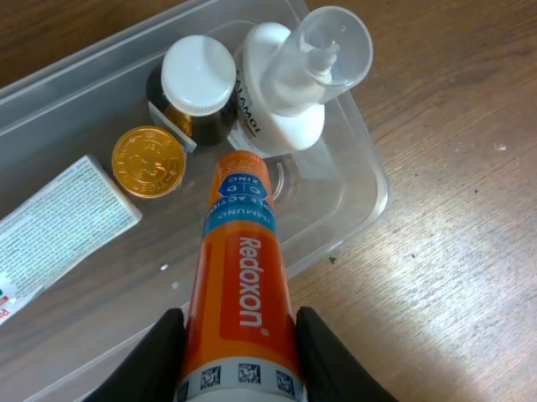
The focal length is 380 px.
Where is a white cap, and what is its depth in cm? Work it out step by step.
Pixel: (198, 68)
Opposite edges: (198, 36), (198, 115)
Size in the image = 115 − 36 = 79 px
Actual size ≈ 3.1 cm
Distance = focal length × actual size ÷ size in the image = 380 × 3.1 ÷ 79 = 14.9 cm
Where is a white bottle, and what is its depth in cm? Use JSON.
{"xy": [301, 66], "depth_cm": 13.7}
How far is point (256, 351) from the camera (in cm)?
7.7
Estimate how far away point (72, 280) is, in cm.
25.4
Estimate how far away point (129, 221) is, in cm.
22.8
